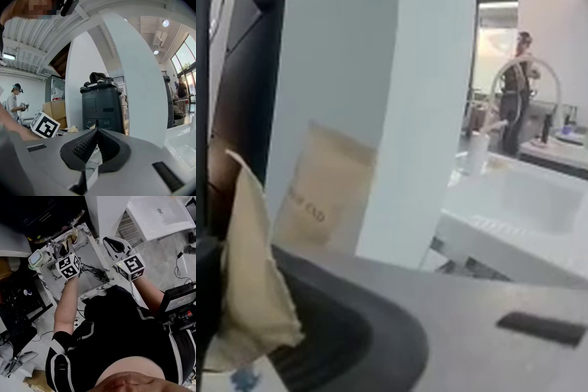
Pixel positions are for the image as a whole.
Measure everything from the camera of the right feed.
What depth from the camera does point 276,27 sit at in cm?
60.4

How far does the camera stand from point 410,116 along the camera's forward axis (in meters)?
0.356

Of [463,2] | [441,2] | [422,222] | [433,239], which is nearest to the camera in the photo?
[441,2]

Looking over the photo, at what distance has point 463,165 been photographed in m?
0.959

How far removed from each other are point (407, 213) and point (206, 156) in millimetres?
426

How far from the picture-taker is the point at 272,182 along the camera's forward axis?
1.606 feet

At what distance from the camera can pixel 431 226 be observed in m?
0.521

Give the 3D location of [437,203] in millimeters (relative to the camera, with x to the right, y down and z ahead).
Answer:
(71, 12, 501)

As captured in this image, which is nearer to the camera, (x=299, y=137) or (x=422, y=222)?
(x=299, y=137)

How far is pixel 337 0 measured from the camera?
32.5 centimetres

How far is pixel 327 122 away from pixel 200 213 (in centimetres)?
39.2

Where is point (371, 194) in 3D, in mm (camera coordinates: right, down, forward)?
(-23, -2, 352)

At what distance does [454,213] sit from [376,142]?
293 mm

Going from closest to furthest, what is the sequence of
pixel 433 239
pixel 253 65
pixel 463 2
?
pixel 463 2
pixel 433 239
pixel 253 65

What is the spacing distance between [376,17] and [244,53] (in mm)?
571

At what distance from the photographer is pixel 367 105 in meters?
0.331

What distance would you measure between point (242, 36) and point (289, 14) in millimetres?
396

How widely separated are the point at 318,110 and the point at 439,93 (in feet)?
0.539

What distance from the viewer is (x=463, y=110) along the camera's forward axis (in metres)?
0.459

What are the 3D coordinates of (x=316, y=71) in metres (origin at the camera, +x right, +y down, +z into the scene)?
(-0.096, -0.174, 0.377)

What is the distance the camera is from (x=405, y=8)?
0.940ft

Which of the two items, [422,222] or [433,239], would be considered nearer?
[422,222]
